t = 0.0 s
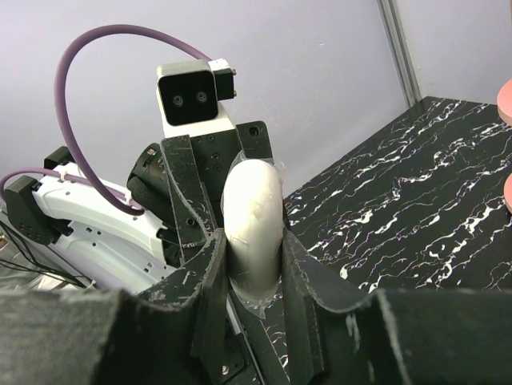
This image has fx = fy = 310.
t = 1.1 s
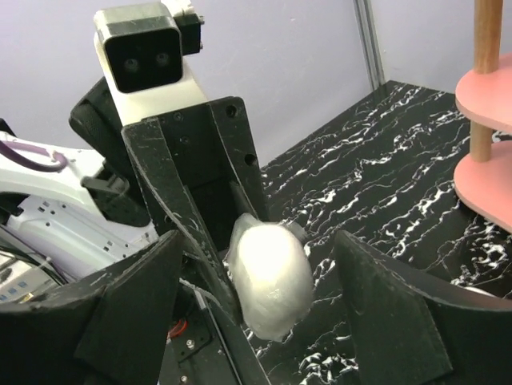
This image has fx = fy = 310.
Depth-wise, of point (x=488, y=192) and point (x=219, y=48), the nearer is point (x=488, y=192).
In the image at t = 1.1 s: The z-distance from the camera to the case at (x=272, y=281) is 11 cm.
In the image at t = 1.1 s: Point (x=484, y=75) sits 44 cm from the camera.
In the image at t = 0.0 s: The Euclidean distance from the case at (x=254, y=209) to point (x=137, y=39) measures 67 cm.
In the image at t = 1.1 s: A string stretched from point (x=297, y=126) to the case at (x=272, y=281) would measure 82 cm.
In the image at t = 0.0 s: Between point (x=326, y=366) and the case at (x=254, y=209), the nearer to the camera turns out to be point (x=326, y=366).
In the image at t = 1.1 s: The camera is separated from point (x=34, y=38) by 57 cm.
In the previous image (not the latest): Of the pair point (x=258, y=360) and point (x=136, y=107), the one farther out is point (x=136, y=107).
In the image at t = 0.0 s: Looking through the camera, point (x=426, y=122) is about 79 cm away.
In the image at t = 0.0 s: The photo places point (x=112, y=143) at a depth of 71 cm.
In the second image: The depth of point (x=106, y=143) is 25 cm.
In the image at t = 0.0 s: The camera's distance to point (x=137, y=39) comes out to 64 cm.
